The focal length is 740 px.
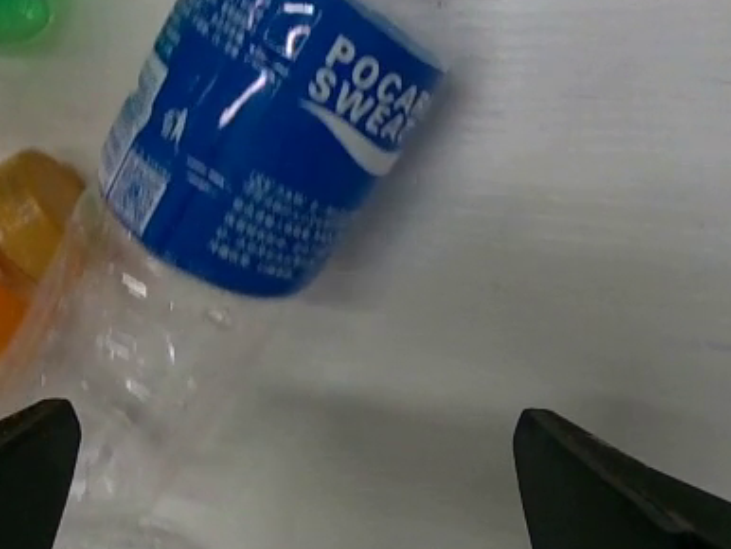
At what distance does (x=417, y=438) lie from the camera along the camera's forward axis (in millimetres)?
234

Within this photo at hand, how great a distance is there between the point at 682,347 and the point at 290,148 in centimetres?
12.1

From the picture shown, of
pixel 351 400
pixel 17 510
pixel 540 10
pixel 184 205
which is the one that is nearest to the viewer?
pixel 17 510

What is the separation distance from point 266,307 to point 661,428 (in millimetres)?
124

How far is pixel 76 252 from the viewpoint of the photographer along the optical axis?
228 mm

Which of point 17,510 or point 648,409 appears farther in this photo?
point 648,409

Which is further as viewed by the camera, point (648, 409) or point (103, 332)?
point (103, 332)

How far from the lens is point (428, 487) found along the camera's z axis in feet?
0.778

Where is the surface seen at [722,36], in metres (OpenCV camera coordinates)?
(0.085, -0.056, 0.187)

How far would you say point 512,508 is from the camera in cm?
23.1

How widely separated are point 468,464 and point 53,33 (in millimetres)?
189

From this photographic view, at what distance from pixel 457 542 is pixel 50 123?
7.59 inches

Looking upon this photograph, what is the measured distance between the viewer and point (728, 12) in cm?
18.6

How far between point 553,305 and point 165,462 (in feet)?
0.490

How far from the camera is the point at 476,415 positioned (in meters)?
0.227

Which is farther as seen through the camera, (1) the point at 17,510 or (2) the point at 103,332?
(2) the point at 103,332

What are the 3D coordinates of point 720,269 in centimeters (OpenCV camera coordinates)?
(9.3, -0.1, 19.9)

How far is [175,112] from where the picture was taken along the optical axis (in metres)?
0.168

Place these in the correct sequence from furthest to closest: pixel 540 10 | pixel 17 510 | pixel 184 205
pixel 540 10, pixel 184 205, pixel 17 510

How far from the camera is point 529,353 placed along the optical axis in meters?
0.218

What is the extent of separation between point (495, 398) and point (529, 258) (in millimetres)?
44

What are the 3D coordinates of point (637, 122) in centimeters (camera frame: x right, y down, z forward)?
(6.9, -3.8, 19.6)

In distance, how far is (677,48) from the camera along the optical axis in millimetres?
190
